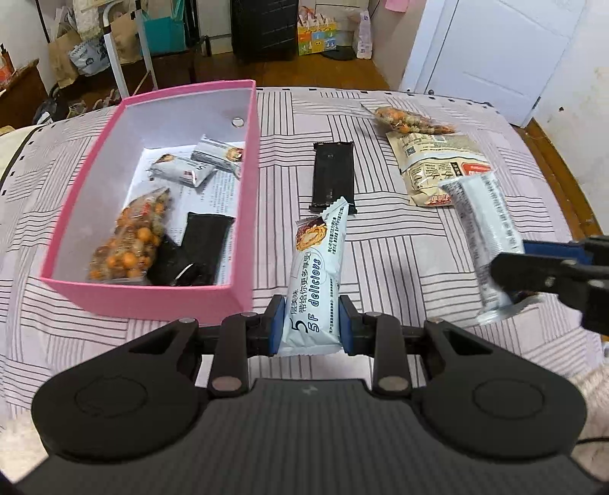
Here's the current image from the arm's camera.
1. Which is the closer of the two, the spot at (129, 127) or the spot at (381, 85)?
spot at (129, 127)
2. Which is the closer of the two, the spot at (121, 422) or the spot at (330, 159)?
spot at (121, 422)
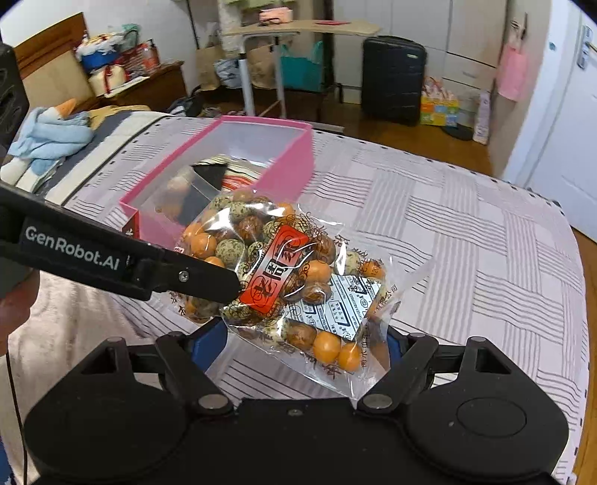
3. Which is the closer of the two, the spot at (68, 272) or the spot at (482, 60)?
spot at (68, 272)
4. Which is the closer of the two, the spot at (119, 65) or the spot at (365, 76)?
spot at (119, 65)
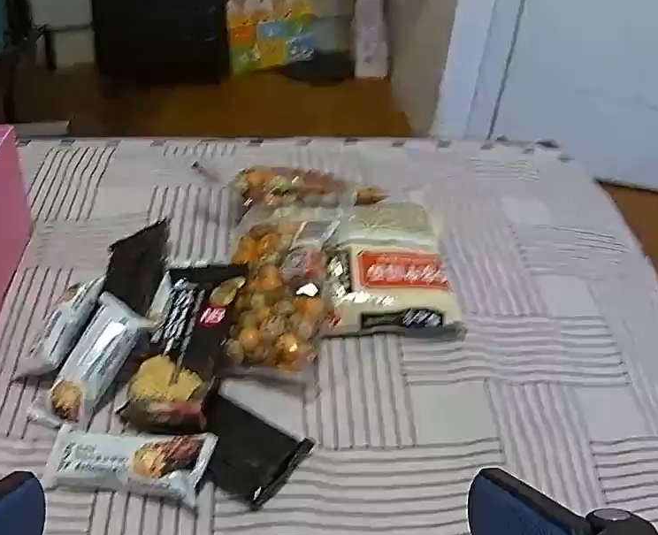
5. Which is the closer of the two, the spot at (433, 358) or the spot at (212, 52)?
spot at (433, 358)
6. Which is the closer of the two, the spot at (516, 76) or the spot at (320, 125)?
spot at (516, 76)
